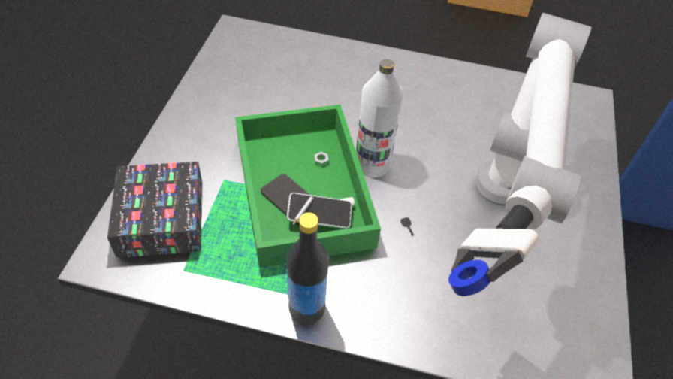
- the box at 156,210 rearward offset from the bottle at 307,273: 0.7 ft
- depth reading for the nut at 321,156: 4.8 ft
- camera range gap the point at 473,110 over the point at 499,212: 0.7 ft
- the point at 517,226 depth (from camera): 3.2 ft
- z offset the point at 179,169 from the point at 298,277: 0.9 ft
